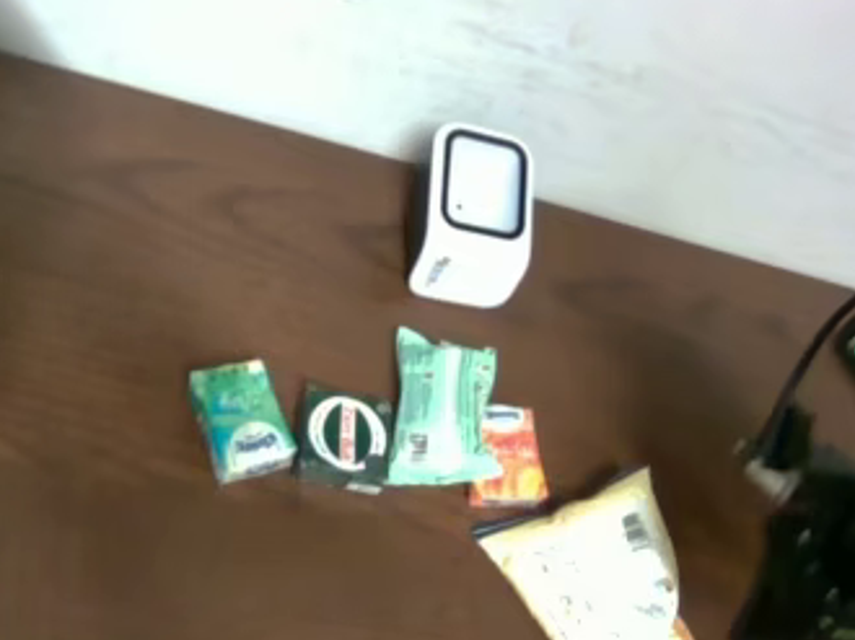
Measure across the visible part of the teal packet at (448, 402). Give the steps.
True span: about 10.5 cm
Edge pixels: (443, 484), (453, 344)
Span in the image = sqrt((453 - 443)^2 + (484 - 344)^2) = 140 px
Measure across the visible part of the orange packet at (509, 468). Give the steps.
True span: about 7.1 cm
Edge pixels: (509, 408), (509, 503)
Span in the image = 503 - 408 = 95 px
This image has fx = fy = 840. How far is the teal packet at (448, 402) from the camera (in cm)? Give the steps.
Distance = focal length * true span / span in the image = 840 * 10.5 / 140 = 63.0 cm
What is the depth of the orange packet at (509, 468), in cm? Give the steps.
Distance = focal length * true span / span in the image = 840 * 7.1 / 95 = 62.8 cm
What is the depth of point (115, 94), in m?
0.692
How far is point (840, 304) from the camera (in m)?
0.851
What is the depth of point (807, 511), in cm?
43.7
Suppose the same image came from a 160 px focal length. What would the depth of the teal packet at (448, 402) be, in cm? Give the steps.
Distance = focal length * true span / span in the image = 160 * 10.5 / 140 = 12.0 cm
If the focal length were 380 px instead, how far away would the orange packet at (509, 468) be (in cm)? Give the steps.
Distance = focal length * true span / span in the image = 380 * 7.1 / 95 = 28.4 cm
